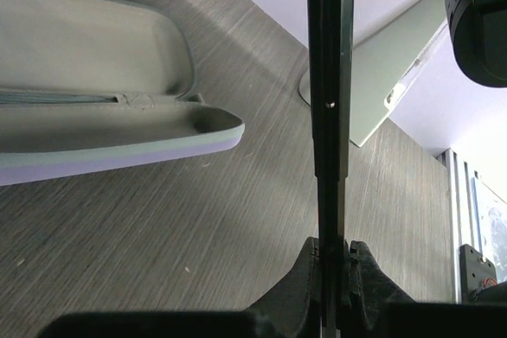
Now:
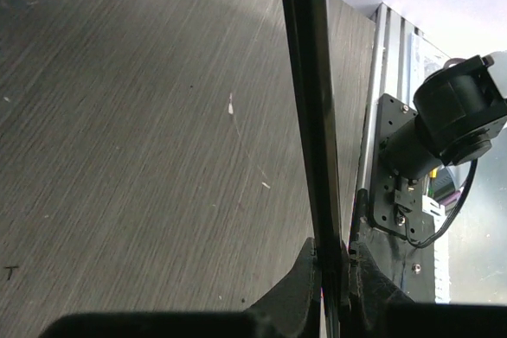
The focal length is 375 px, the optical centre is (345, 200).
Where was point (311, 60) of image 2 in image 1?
moved
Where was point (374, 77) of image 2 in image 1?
[452, 224]
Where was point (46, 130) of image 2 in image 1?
[214, 304]
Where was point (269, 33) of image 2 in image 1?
[375, 184]
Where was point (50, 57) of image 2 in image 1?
[217, 221]
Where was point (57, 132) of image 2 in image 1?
[223, 306]
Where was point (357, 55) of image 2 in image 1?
[439, 203]
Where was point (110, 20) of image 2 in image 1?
[260, 178]
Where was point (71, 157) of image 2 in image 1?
hidden
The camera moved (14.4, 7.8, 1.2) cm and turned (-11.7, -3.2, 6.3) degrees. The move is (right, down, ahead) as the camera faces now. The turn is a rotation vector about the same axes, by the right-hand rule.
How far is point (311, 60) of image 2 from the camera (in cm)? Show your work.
Match in image 1: it moved, so can't triangulate
Depth: about 7.0 cm
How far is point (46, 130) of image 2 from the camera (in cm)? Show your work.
Match in image 1: (214, 304)
Lens distortion: small
Without the rotation = (214, 304) rotated by (11.7, 3.2, -6.3) degrees = (249, 236)
Parallax in x = 249 - 46 = 203 px
Pixels from centre = 249 - 345 = -96 px
Depth = (focal length * move right - pixels from centre * move ahead) / parallax = (375 * 14.4 - (-96) * 1.2) / 203 = (5400 - (-115.2)) / 203 = 5515.2 / 203 = 27.2 cm
